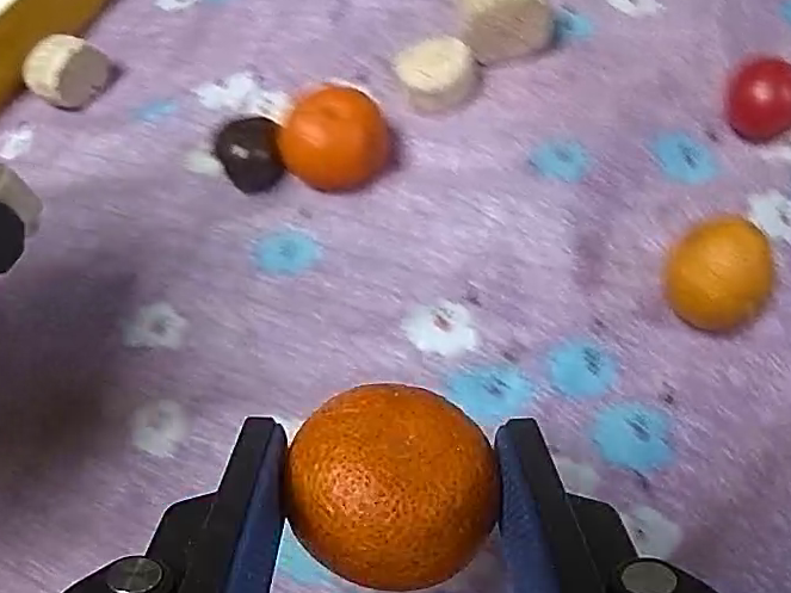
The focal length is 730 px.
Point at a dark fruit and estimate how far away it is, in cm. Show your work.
Position in the image: (245, 144)
Endpoints: (242, 118), (253, 194)
Span in pixels = sqrt((253 - 242)^2 + (194 - 118)^2) = 77 px
True span: about 2.6 cm
Depth = focal length * true span / span in pixels = 730 * 2.6 / 77 = 24.6 cm
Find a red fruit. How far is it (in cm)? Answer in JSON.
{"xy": [768, 90], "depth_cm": 22.1}
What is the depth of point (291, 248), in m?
0.229
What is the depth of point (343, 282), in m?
0.218
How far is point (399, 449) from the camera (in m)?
0.101
